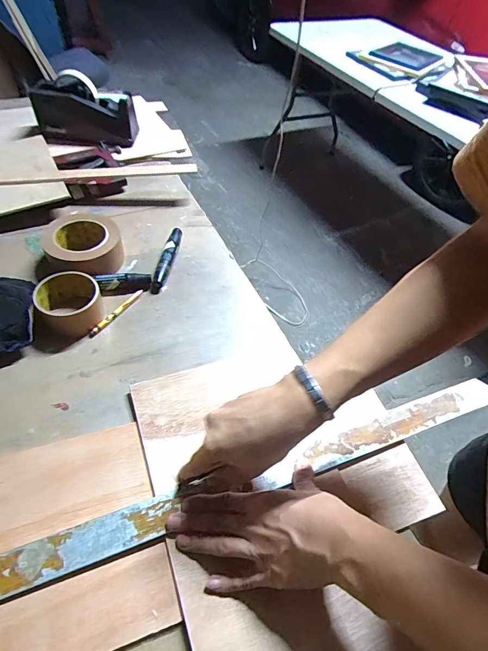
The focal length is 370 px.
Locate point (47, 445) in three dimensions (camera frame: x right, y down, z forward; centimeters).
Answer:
(-22.0, 13.5, 41.8)

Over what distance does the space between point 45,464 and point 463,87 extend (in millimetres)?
1615

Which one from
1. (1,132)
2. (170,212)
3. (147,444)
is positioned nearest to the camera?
(147,444)

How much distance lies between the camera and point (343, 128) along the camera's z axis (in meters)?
2.502

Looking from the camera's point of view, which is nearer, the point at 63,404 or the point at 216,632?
the point at 216,632

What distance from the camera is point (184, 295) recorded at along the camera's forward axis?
58.7 cm

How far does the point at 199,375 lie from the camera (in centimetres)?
48.8

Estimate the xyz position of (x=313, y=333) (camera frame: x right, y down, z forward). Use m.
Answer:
(0.286, 0.032, 1.536)

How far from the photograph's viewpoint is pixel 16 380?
18.65 inches

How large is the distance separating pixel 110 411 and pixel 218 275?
0.921 ft

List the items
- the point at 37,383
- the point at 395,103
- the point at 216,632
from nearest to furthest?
the point at 216,632 → the point at 37,383 → the point at 395,103

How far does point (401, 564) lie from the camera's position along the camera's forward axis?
25.8 cm

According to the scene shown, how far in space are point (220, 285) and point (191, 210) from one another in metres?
0.204

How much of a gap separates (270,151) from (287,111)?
9.60 inches

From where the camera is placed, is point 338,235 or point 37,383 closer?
point 37,383

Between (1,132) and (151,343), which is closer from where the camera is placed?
(151,343)

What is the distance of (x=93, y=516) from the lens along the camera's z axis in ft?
1.249

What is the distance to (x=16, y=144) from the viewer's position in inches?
29.91

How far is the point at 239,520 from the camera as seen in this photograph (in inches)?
13.99

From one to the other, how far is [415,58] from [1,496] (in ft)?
6.569

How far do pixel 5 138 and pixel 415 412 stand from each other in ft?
3.196

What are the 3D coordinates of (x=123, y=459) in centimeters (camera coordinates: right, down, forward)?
(-13.6, 15.1, 42.0)

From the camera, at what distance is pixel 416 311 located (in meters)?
0.324
